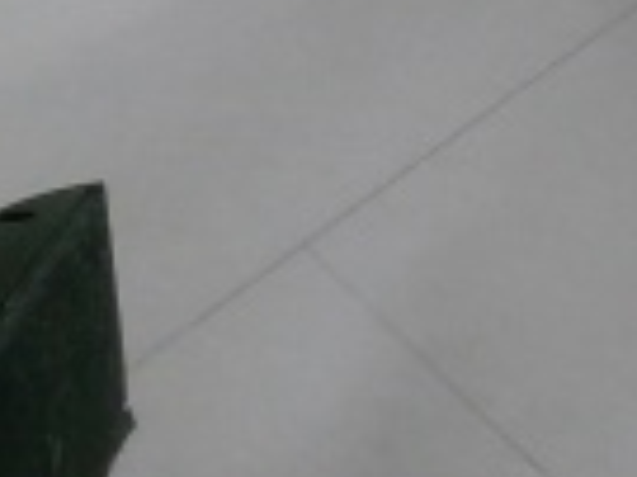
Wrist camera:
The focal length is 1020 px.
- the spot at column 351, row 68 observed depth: 199 millimeters
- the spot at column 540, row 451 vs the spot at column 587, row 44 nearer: The spot at column 540, row 451
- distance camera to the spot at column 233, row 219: 178 millimeters
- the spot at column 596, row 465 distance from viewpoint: 153 millimeters
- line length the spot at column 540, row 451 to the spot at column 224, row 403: 49 millimeters
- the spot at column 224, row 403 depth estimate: 158 millimeters
